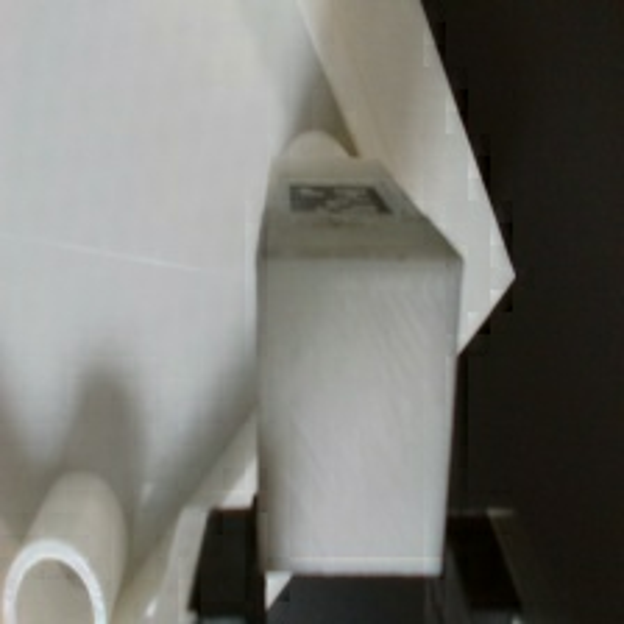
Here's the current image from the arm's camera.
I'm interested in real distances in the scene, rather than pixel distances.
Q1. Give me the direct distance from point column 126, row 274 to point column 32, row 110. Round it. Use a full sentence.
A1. The distance of point column 126, row 274 from point column 32, row 110 is about 0.04 m.

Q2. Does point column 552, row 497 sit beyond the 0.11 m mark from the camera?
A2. yes

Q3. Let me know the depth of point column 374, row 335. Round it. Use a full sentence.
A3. The camera sees point column 374, row 335 at a depth of 0.07 m.

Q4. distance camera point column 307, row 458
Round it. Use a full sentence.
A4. In this image, the depth of point column 307, row 458 is roughly 0.07 m.

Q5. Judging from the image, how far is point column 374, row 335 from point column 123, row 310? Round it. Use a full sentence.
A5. Point column 123, row 310 lies at a distance from point column 374, row 335 of about 0.12 m.

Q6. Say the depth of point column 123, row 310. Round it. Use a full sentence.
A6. Relative to the camera, point column 123, row 310 sits at a depth of 0.16 m.

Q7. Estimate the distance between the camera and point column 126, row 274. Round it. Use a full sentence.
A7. The camera is separated from point column 126, row 274 by 0.16 m.

